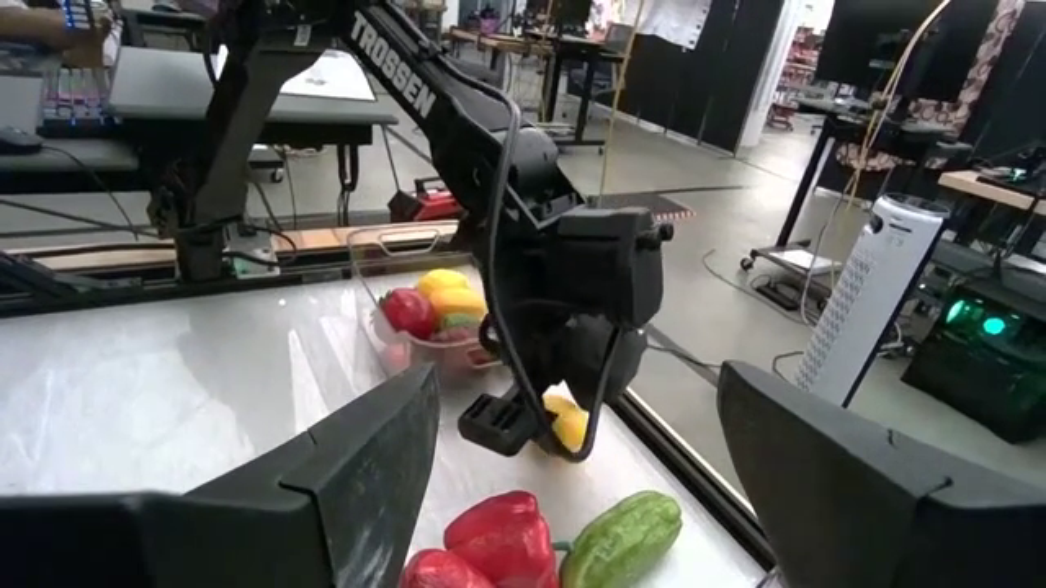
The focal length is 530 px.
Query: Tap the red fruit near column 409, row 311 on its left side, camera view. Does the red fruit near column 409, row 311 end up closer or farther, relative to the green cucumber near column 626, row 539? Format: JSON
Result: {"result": "closer"}
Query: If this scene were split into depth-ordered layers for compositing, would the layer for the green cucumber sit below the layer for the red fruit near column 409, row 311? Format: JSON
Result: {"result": "no"}
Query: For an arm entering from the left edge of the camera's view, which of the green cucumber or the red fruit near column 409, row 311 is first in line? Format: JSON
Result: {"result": "the red fruit"}
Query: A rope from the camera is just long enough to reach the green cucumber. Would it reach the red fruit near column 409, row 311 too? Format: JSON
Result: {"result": "no"}
